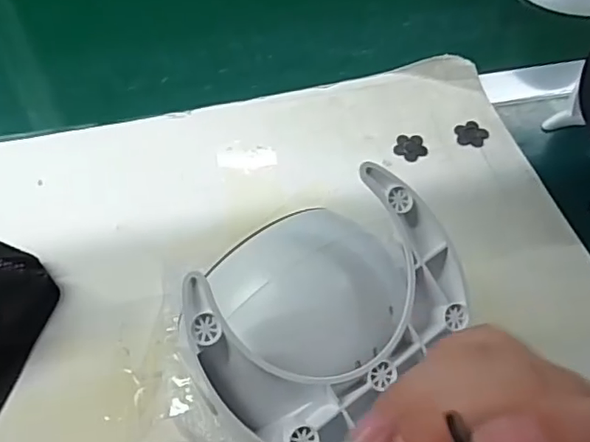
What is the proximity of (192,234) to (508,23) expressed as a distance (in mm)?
442

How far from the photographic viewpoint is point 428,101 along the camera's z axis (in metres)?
0.477

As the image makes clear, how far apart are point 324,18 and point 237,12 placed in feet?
0.524

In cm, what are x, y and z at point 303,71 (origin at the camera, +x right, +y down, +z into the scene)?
(0.8, -13.7, 51.7)

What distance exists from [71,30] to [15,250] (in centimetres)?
63.6

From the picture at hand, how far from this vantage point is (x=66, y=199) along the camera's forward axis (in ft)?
1.390

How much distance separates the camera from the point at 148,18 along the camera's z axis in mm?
1000

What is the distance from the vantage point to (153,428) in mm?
322

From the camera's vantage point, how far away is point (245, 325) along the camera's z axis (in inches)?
9.35

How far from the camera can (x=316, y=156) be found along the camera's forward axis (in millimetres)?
445

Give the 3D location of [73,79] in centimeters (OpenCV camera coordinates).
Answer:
(-37.3, -23.8, 95.2)

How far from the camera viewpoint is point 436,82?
48.7 centimetres

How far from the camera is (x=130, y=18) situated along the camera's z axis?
97.4 cm

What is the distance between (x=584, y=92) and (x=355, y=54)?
0.203 metres

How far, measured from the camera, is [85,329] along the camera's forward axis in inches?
14.08

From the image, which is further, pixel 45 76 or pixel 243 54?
pixel 45 76

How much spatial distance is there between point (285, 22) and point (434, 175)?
0.696 meters

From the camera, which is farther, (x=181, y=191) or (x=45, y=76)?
(x=45, y=76)

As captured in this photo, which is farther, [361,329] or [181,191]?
[181,191]

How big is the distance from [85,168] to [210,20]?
2.220 feet

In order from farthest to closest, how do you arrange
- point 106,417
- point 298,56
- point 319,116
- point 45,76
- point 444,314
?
point 45,76 > point 298,56 > point 319,116 > point 106,417 > point 444,314

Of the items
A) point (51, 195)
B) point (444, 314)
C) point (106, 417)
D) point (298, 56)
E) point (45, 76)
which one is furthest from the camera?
point (45, 76)

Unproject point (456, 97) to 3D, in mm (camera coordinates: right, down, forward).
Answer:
(137, -105, 478)
